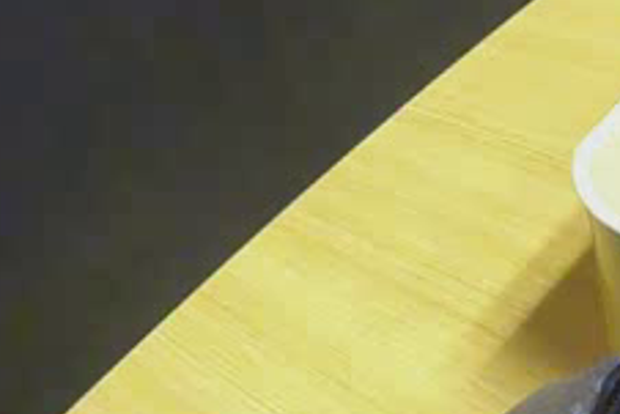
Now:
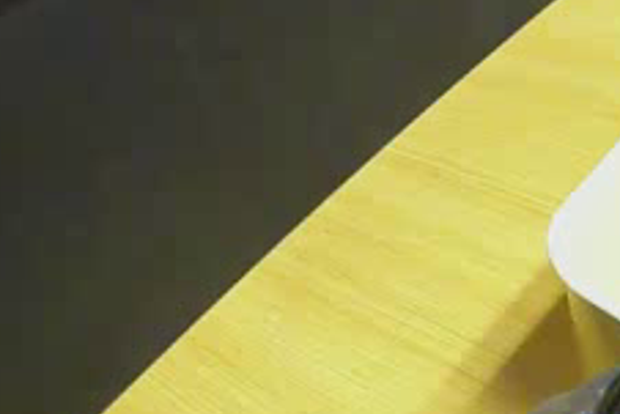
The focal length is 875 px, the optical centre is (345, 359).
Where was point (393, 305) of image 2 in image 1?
[411, 261]
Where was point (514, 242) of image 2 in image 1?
[535, 197]
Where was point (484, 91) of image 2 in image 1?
[505, 52]
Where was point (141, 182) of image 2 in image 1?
[153, 128]
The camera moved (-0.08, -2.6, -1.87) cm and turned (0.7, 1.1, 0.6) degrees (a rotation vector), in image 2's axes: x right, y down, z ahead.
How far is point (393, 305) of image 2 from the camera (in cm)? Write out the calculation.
Same point in image 1: (411, 261)
Lens distortion: too large to triangulate
Depth ≈ 60.4 cm
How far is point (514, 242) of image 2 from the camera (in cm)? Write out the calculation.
Same point in image 1: (535, 197)
Lens distortion: too large to triangulate
Depth ≈ 60.5 cm
